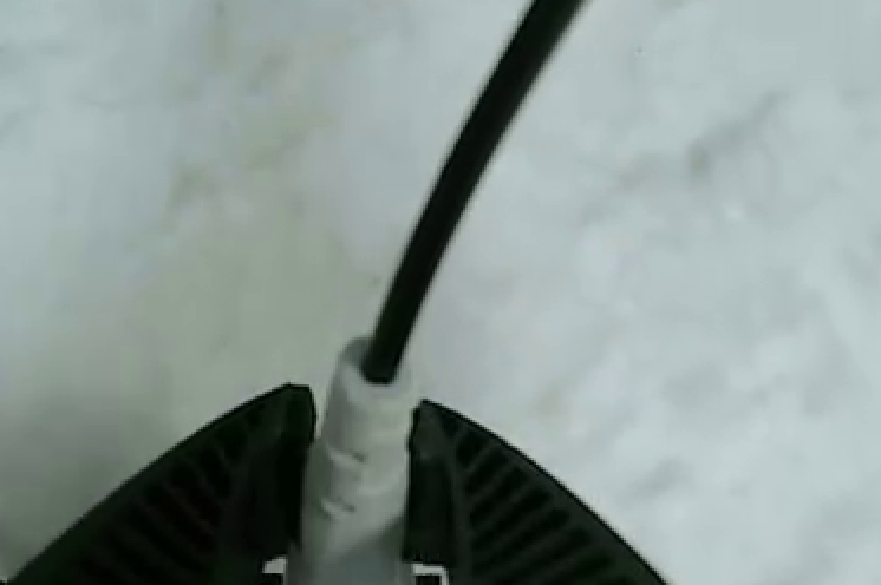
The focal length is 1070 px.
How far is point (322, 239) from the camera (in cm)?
20.4
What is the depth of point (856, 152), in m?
0.209
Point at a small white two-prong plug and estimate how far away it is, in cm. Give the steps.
Pixel: (350, 539)
Opposite edges: (303, 497), (407, 502)
Span in pixels = sqrt((407 - 303)^2 + (502 - 497)^2) = 104 px
Actual span ≈ 1.2 cm
Depth = focal length * actual span / span in pixels = 1070 * 1.2 / 104 = 12.3 cm
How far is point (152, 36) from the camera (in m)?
0.221
